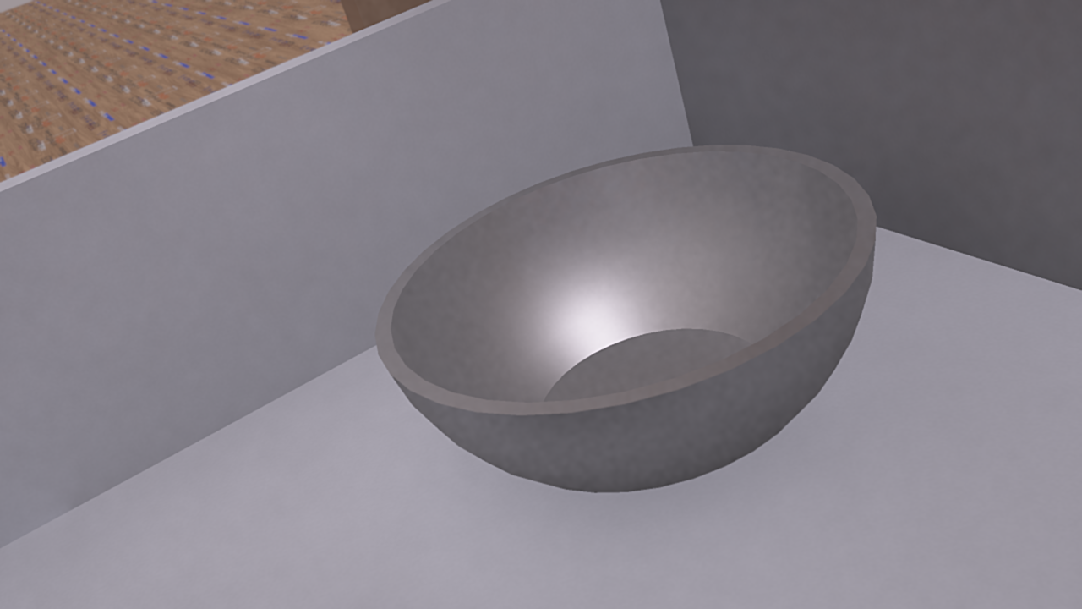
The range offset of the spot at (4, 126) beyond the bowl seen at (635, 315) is 162.2 cm.
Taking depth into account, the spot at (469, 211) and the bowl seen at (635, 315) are 6.0 cm apart.
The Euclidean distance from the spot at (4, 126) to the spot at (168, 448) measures 186.3 cm.
